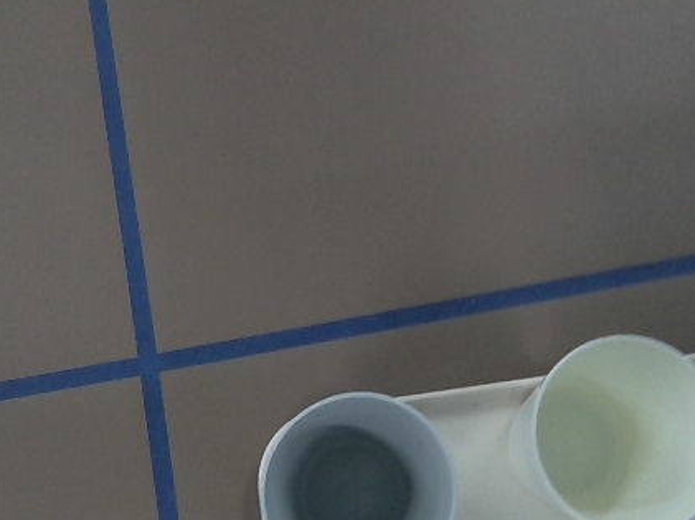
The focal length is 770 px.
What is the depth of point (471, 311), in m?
0.37
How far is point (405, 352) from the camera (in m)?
0.37
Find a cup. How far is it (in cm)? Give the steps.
Position in the image: (618, 434)
Edges: (566, 512), (691, 360)
Span in the image = √((691 - 566)² + (512 - 360)²) = 197 px
True span ≈ 8.6 cm
Distance = focal length · true span / span in the image = 770 · 8.6 / 197 = 33.6 cm
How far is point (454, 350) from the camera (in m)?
0.37
